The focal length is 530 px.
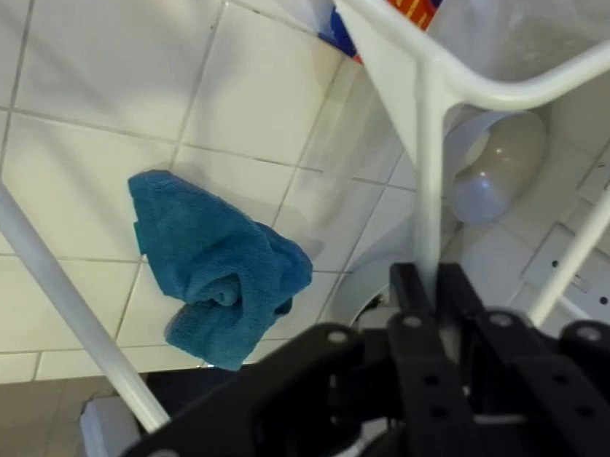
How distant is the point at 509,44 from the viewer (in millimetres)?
476

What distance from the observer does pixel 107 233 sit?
43.9cm

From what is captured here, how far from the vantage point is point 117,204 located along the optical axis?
0.428 m

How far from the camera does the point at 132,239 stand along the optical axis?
1.483 feet

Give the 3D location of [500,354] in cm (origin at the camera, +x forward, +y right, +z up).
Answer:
(11.1, 4.1, -2.7)

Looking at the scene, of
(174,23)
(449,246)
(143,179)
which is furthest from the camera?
(449,246)

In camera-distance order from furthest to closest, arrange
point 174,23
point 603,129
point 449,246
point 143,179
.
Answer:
point 449,246, point 603,129, point 143,179, point 174,23

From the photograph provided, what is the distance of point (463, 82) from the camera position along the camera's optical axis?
150mm

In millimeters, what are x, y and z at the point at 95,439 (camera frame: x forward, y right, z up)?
(1833, -701, -711)

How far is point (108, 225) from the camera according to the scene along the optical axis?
435mm

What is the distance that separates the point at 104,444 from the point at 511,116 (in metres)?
1.743

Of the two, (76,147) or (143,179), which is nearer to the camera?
(76,147)

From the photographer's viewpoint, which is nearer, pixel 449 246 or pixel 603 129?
pixel 603 129

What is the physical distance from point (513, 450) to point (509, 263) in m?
0.530

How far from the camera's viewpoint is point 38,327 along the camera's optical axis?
1.511ft

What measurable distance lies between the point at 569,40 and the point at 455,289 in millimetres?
398

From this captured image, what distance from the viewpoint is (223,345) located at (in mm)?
485

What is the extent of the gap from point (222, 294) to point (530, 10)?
1.169 feet

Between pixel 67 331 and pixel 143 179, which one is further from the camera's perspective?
pixel 67 331

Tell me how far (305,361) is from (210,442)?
28 millimetres

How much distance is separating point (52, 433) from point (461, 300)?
82.20 inches

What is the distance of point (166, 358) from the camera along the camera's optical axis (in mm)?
551

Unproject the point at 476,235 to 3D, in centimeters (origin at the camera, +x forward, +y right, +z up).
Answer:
(62.0, 20.3, -0.8)
